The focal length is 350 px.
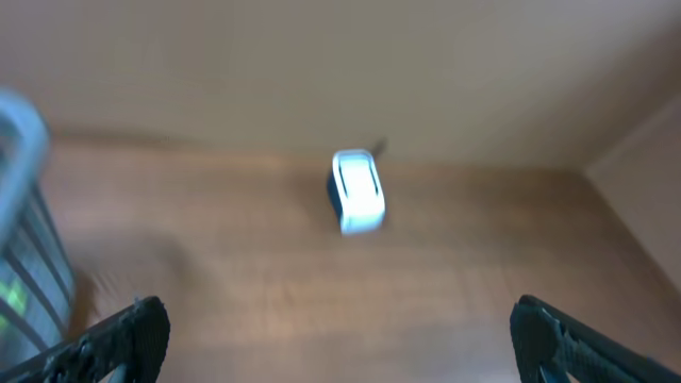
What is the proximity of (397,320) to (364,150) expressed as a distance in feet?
1.257

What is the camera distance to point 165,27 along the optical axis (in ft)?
1.640

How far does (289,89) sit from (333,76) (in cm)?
8.3

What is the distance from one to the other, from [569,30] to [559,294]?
51.0cm

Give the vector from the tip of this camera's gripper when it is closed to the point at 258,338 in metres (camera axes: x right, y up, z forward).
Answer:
(-0.120, -0.180, 0.407)

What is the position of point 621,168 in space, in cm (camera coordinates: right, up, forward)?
(76.9, 6.5, 93.5)

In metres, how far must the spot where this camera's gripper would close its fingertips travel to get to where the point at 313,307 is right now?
0.483

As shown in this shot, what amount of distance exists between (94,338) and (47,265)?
0.356 metres

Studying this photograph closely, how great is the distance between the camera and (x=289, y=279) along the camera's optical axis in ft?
1.877

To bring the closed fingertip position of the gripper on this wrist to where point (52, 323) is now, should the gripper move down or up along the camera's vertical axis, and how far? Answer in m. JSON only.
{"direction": "down", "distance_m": 0.108}

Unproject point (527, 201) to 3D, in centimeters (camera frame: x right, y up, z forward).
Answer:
(46.5, -2.3, 85.8)

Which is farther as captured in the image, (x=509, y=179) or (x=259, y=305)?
(x=509, y=179)

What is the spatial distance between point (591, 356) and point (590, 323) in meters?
0.785

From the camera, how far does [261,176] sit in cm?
69.2

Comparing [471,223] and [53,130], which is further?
[471,223]

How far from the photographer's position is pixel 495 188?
85.5cm

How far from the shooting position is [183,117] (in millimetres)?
637

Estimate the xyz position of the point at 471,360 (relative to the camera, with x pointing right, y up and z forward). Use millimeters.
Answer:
(215, -276, 564)

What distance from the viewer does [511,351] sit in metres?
0.592

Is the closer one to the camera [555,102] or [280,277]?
[280,277]

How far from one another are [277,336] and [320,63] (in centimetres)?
44.8

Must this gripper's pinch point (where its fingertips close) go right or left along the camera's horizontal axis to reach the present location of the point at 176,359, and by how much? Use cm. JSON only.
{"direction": "left", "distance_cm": 22.0}

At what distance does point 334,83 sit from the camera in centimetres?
63.0

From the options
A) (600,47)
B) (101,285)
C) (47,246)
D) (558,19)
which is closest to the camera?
(47,246)

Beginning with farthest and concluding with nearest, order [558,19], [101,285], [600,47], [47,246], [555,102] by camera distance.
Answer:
[555,102]
[600,47]
[558,19]
[101,285]
[47,246]

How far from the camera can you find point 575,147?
3.047ft

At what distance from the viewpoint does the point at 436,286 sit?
25.03 inches
